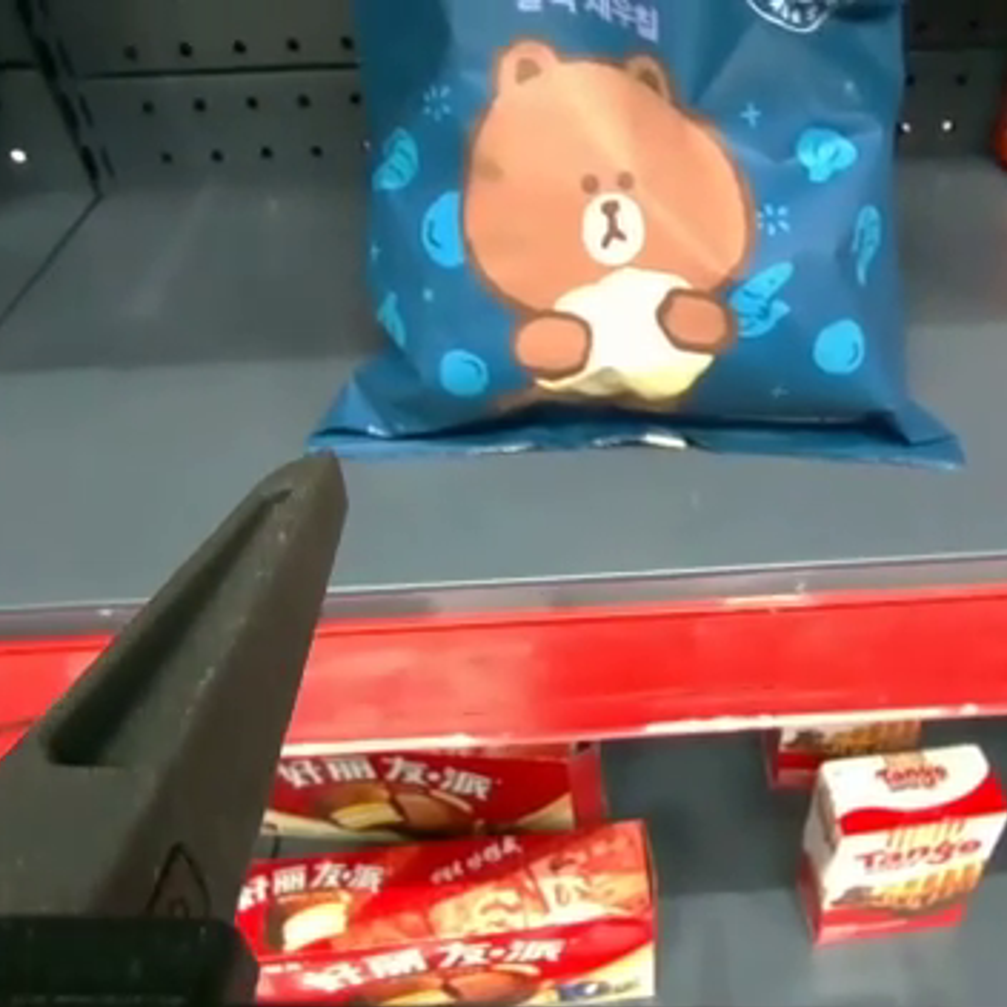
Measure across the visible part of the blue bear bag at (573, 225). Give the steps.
Actual size ≈ 15.2 cm
Opposite edges: (371, 222), (895, 232)
Size in the image = √((895 - 371)² + (232 - 222)²) = 524 px
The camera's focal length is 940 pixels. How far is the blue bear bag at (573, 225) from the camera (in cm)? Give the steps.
Depth = focal length · actual size / size in the image = 940 · 15.2 / 524 = 27.3 cm
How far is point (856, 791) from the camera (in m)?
0.509
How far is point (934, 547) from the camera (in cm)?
26.5
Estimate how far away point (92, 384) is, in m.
0.337
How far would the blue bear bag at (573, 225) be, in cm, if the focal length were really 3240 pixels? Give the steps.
Depth = focal length · actual size / size in the image = 3240 · 15.2 / 524 = 94.0 cm
